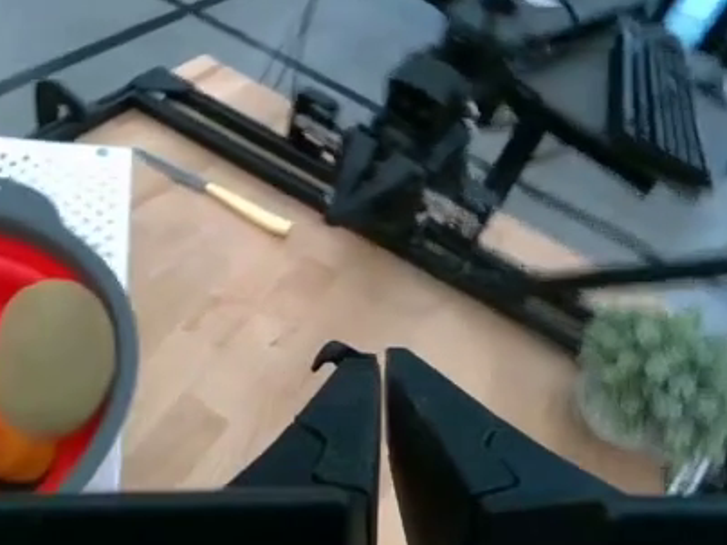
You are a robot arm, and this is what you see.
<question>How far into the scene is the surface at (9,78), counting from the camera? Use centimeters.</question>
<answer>201.3cm</answer>
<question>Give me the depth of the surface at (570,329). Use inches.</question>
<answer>26.1in</answer>
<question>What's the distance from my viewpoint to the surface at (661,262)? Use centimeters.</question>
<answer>57.5cm</answer>
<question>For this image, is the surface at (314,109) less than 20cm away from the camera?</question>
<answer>No</answer>
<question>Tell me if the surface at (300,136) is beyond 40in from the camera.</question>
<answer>No</answer>
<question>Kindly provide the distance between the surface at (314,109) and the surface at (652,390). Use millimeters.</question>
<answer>366mm</answer>
